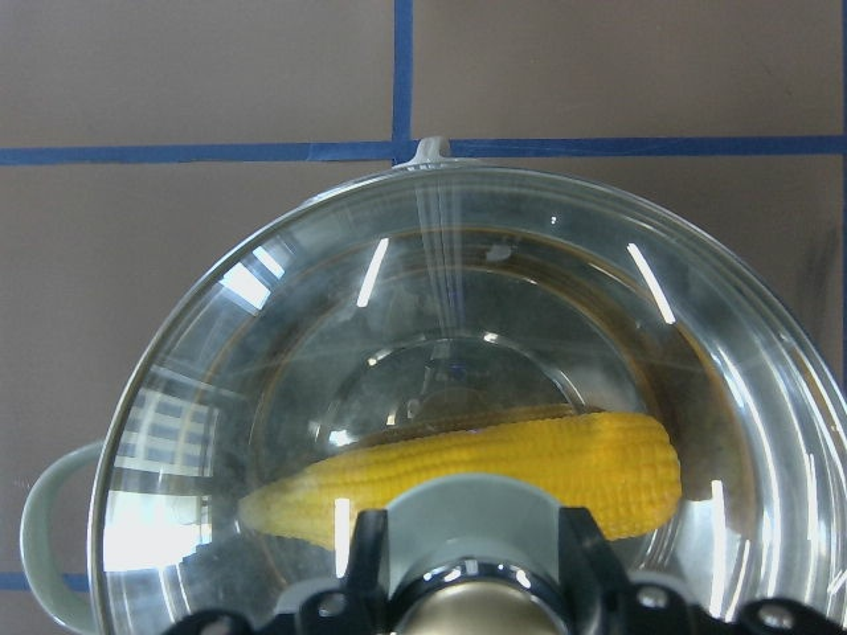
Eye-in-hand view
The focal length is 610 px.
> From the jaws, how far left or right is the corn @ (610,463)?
Right 6 cm
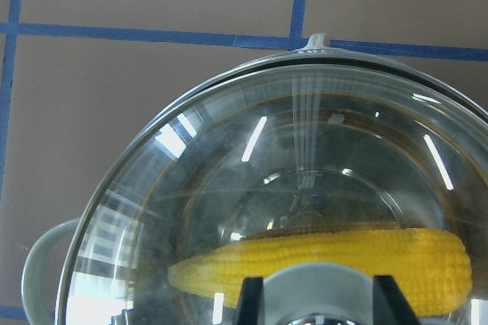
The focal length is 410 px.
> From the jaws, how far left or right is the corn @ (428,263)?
Right 7 cm
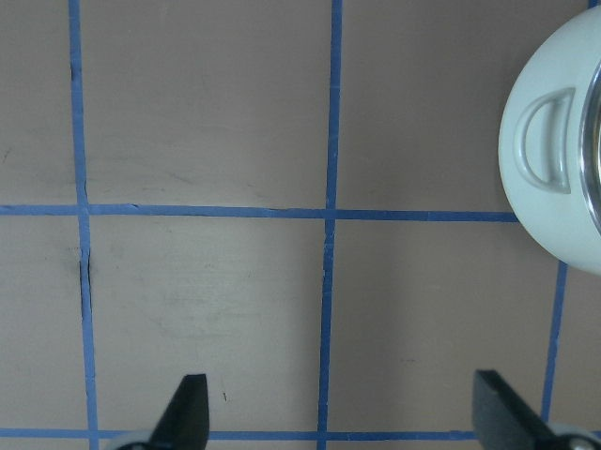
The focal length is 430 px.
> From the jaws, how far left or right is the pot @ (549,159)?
Right 17 cm
